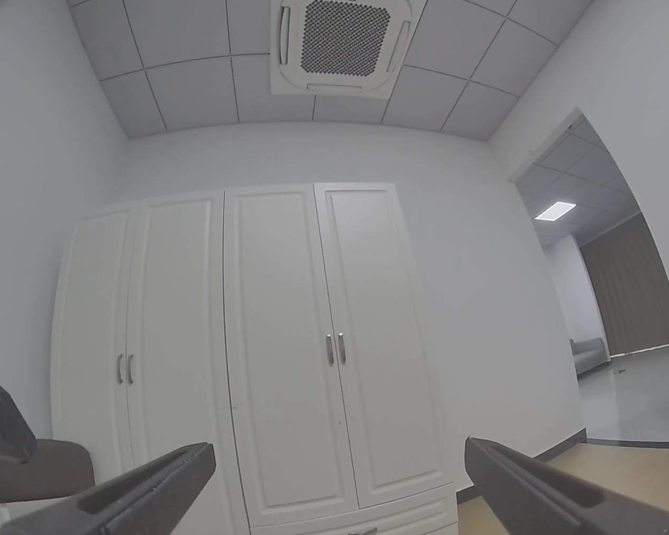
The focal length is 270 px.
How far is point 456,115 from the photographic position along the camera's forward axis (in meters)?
2.309

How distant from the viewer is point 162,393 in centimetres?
80.7

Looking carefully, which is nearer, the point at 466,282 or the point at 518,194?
the point at 466,282

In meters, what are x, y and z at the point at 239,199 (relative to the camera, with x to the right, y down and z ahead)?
(-0.411, -0.304, 1.164)

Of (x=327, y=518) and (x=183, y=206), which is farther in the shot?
(x=183, y=206)

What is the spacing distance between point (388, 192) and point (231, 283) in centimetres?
82.4

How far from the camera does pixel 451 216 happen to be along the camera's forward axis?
2.041m

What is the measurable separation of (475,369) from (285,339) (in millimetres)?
1320

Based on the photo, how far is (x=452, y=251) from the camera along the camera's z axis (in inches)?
75.08

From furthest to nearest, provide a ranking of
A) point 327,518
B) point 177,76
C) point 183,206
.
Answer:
point 177,76
point 183,206
point 327,518

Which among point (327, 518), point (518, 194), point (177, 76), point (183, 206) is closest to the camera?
point (327, 518)

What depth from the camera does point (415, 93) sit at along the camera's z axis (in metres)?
2.083

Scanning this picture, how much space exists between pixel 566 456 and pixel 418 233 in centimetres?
205.3

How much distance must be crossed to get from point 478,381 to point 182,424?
167.0 centimetres

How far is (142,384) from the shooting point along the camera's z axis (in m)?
0.804

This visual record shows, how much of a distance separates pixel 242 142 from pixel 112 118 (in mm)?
1068

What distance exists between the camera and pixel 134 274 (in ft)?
3.148

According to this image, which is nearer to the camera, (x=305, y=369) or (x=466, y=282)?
(x=305, y=369)

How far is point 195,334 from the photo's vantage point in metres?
0.913

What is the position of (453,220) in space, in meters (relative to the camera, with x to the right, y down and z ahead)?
(0.910, -0.374, 2.027)

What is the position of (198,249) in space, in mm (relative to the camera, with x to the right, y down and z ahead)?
(-546, -83, 1044)

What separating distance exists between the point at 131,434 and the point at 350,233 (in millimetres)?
1168

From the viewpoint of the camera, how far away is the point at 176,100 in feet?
5.792
